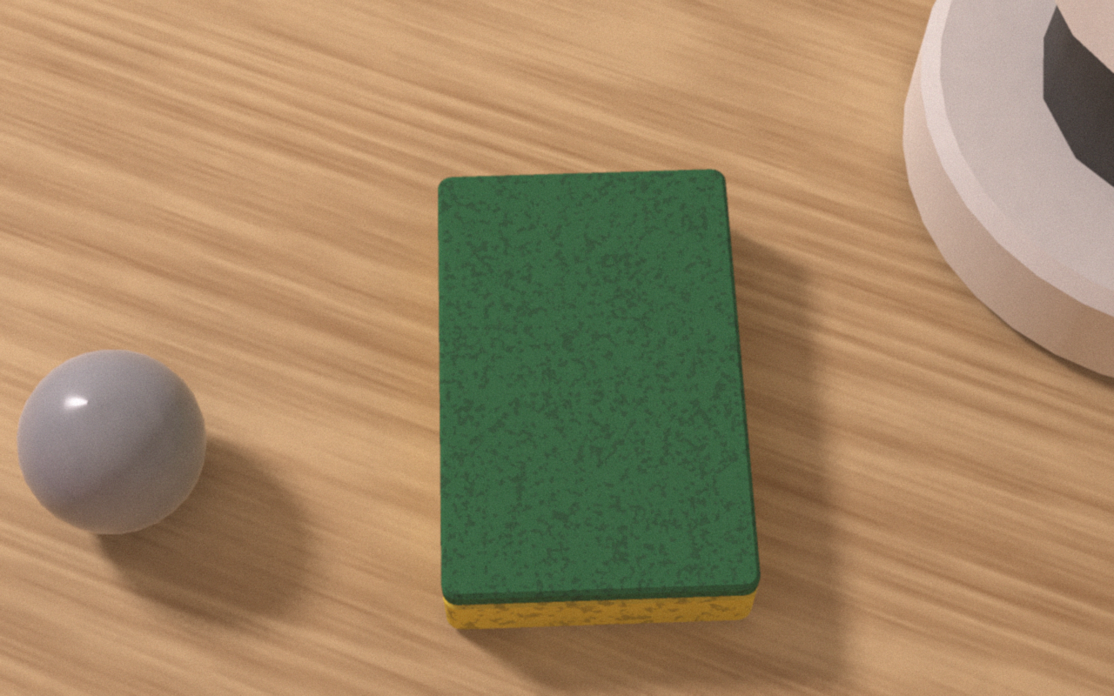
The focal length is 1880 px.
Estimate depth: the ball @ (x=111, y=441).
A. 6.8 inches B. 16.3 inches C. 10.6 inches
B
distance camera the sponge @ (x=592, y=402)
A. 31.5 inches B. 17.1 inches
B
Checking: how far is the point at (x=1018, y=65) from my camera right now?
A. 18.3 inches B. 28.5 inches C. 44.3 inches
A
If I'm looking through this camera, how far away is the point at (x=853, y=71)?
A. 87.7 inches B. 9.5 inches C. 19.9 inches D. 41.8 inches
C
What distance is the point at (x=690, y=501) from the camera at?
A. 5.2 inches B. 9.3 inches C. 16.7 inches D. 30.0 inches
C
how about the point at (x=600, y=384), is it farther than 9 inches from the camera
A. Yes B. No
A
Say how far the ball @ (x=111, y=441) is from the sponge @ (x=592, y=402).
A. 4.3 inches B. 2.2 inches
A
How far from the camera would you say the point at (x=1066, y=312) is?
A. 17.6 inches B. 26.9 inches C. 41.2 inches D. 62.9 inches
A
